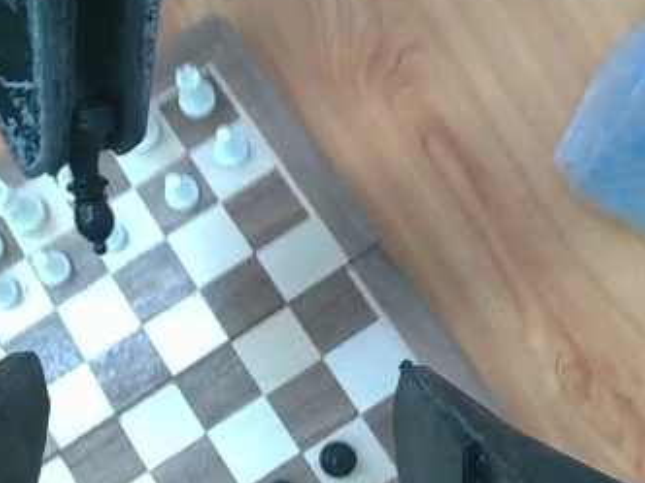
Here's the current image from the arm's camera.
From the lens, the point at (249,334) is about 37.4 centimeters away.
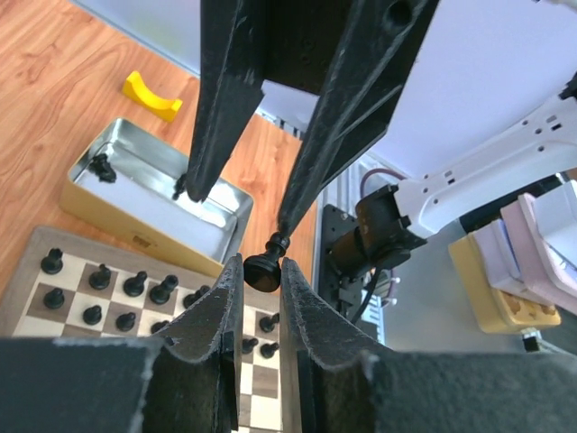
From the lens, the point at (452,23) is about 62.5 centimeters away.
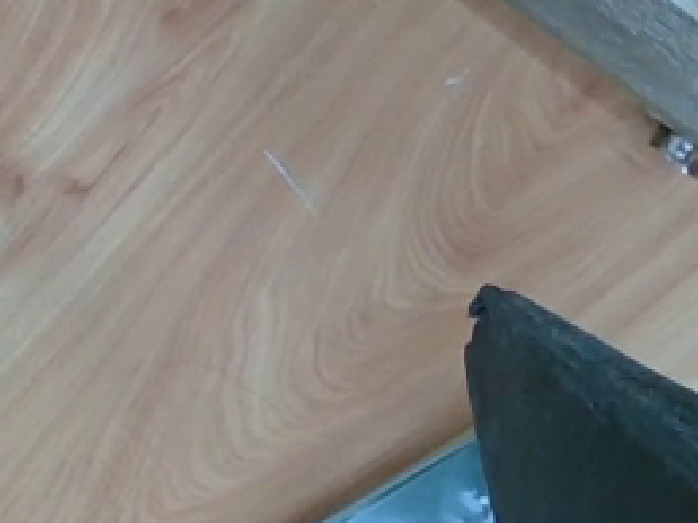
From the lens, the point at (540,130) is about 33.2 centimeters away.
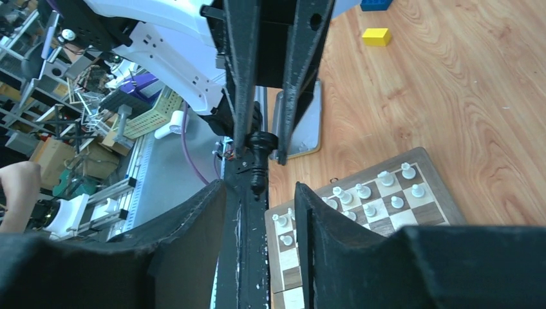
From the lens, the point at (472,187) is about 36.8 centimeters away.
